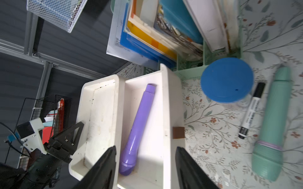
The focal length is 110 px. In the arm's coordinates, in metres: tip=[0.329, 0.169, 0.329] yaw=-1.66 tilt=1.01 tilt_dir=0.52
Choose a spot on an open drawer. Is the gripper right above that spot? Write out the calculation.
Open drawer: at (165, 104)
Spot straight below the gripper: (219, 136)
Error right in the picture ≈ -0.040 m
Error up in the picture ≈ 0.062 m
Picture right, in the arm's axes = (cos(yaw), sin(yaw)) = (cos(-1.66), sin(-1.66)) = (-0.089, -0.996)
Picture up, in the arm's axes = (-sin(yaw), cos(yaw)) = (0.996, -0.089)
Move = error right × picture right + error up × picture up = -0.040 × (-0.089, -0.996) + 0.062 × (0.996, -0.089) = (0.065, 0.034) m
Goal = tip + move = (0.329, 0.169) + (0.065, 0.034) = (0.394, 0.203) m
Distance to move = √(0.065² + 0.034²) = 0.073 m
Lined up (within 0.02 m)? 0.073 ≥ 0.02, so no
